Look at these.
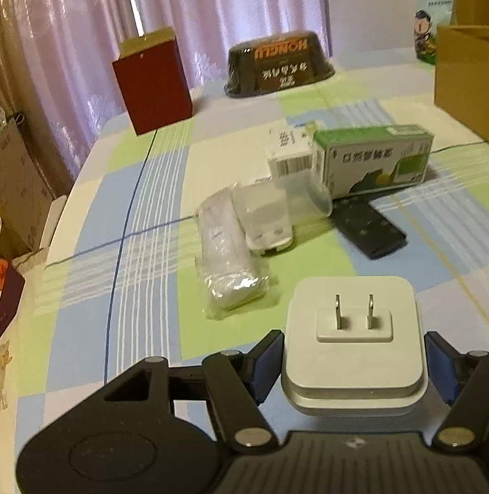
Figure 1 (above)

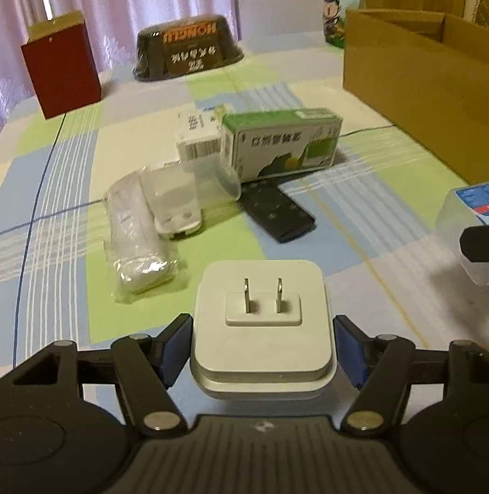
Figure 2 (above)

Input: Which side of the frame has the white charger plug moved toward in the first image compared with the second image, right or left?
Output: right
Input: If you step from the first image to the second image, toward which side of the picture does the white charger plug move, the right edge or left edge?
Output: left edge
